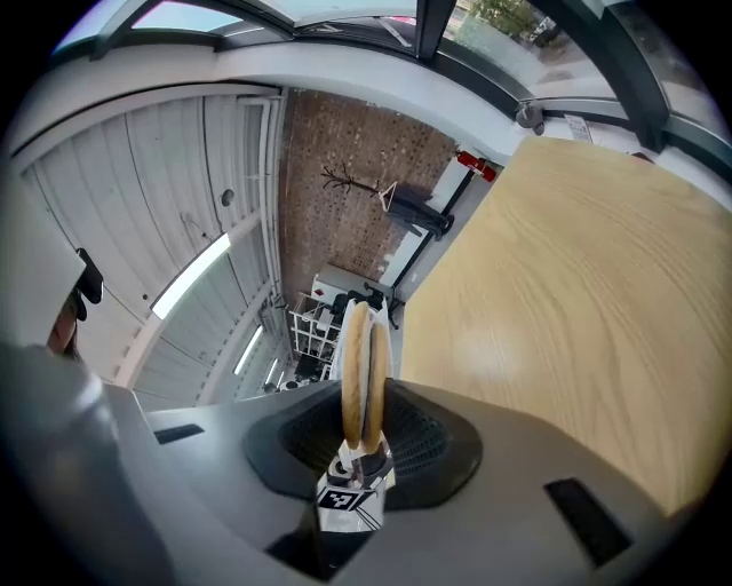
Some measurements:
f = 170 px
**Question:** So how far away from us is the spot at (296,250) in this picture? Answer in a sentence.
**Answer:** The camera sees the spot at (296,250) at a depth of 10.9 ft.

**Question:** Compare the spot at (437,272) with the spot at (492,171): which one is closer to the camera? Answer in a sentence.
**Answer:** In this photo, of the spot at (437,272) and the spot at (492,171), the one closer to the camera is the spot at (437,272).

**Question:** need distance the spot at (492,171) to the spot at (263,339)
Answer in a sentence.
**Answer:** The distance separating the spot at (492,171) and the spot at (263,339) is roughly 20.5 ft.

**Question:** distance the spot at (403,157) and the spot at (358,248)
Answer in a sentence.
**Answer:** The distance of the spot at (403,157) from the spot at (358,248) is about 5.4 ft.

